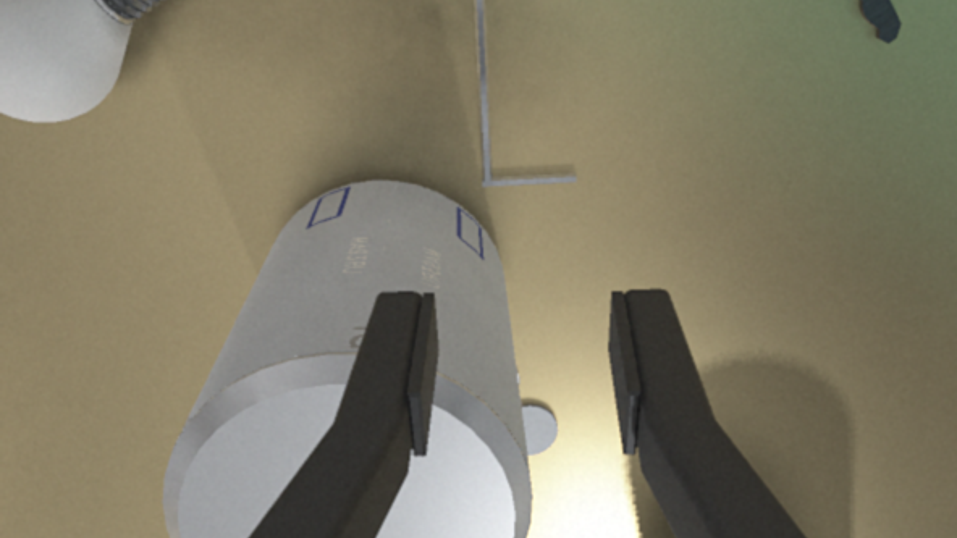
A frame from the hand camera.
Q: Give the horizontal offset in the image from the fingertips to the can.
A: Roughly 1.6 inches to the left for the can.
Q: Give the horizontal offset in the image from the fingertips to the bulb.
A: Roughly 4.2 inches to the left for the bulb.
Q: Give the horizontal offset in the image from the fingertips to the hex key near [484, 73].
A: Roughly 0.4 inches to the left for the hex key near [484, 73].
Q: Give the horizontal offset in the image from the fingertips to the spot at pixel [624, 47].
A: Roughly 1.2 inches to the right for the spot at pixel [624, 47].
Q: Give the horizontal offset in the image from the fingertips to the spot at pixel [655, 508].
A: Roughly 1.9 inches to the right for the spot at pixel [655, 508].
Q: Give the horizontal offset in the image from the fingertips to the spot at pixel [220, 181].
A: Roughly 3.5 inches to the left for the spot at pixel [220, 181].
